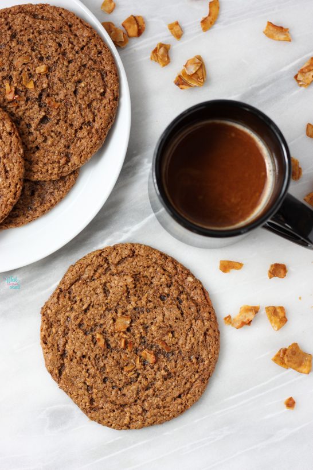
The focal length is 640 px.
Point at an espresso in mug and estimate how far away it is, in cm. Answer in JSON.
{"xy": [218, 174], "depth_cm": 34.0}
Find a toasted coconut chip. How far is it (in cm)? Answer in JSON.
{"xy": [294, 358], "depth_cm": 38.6}
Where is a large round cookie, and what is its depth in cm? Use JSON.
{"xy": [130, 336], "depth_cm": 37.6}
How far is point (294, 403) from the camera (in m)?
0.39
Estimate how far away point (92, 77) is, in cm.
36.4
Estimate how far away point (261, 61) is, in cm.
38.6
